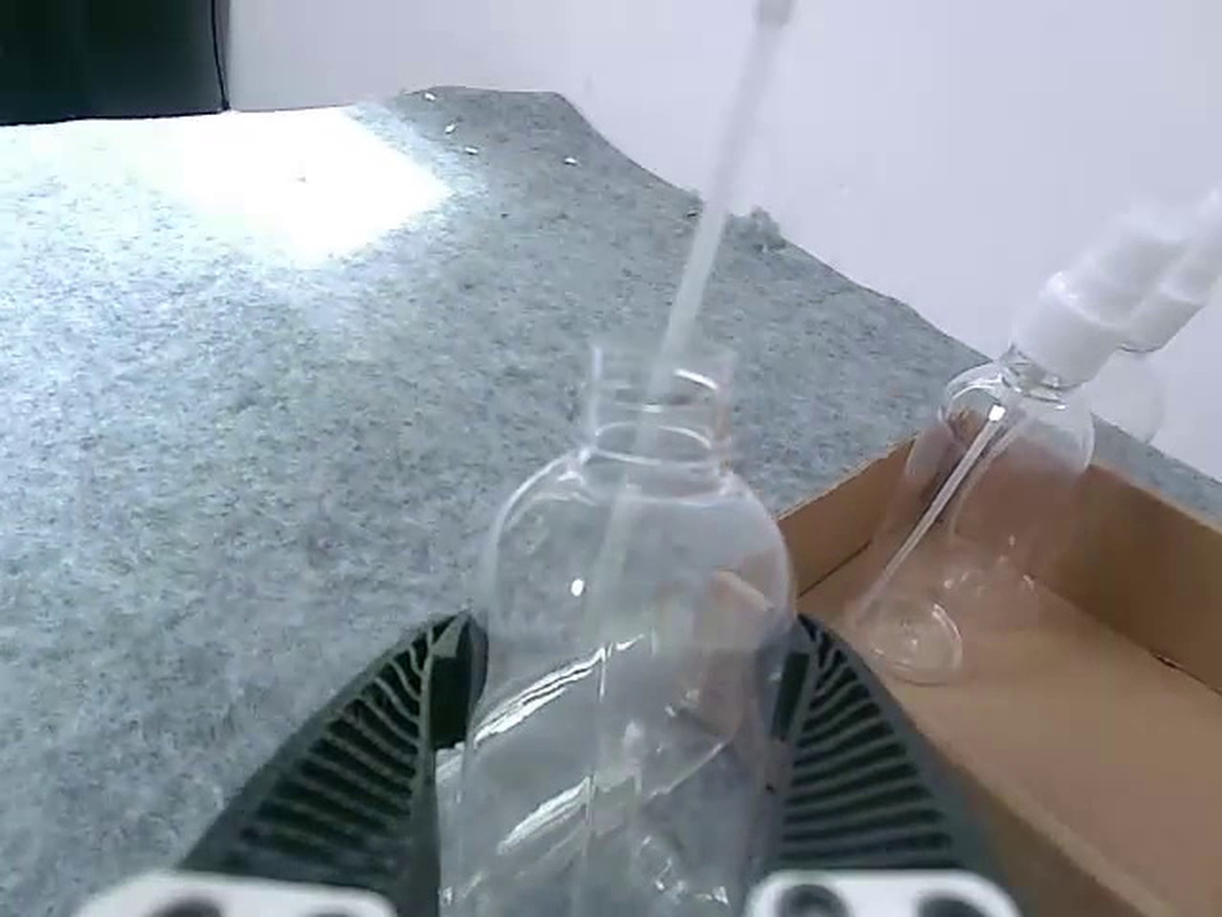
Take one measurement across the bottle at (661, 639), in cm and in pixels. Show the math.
Real span ~ 4.3 cm
Endpoints: (477, 617), (784, 654)
Span in the image = sqrt((784 - 477)**2 + (654 - 617)**2) = 309 px
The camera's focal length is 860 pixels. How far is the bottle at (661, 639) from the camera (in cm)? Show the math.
Distance = focal length * real span / span in the image = 860 * 4.3 / 309 = 12.0 cm
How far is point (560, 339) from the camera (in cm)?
39.9
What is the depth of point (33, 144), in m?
0.46
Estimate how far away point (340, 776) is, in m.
0.09
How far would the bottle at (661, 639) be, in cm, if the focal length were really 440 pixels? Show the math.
Distance = focal length * real span / span in the image = 440 * 4.3 / 309 = 6.1 cm
